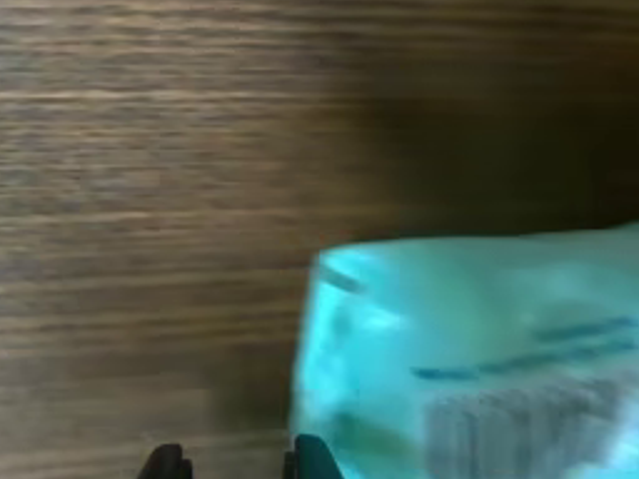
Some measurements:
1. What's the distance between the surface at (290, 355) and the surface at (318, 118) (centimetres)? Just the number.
3.3
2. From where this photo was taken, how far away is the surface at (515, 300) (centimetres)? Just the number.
9.8
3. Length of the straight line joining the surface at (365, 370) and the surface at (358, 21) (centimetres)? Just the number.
4.2
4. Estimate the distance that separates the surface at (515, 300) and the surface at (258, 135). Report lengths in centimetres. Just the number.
3.6
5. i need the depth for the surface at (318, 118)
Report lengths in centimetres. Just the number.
10.0
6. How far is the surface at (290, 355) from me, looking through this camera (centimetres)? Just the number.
11.2
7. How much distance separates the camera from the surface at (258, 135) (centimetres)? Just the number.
9.9
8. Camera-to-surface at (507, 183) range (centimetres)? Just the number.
11.2
